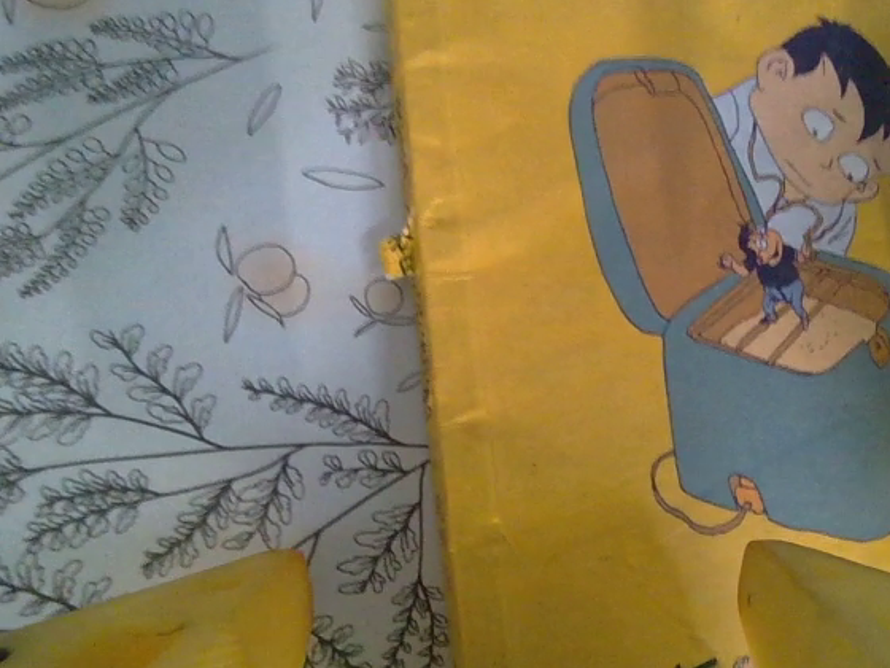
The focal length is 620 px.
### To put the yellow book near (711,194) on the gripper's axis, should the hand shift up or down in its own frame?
Up.

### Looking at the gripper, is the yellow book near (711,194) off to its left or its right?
Right.

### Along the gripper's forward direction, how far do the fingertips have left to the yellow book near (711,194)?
50 mm.

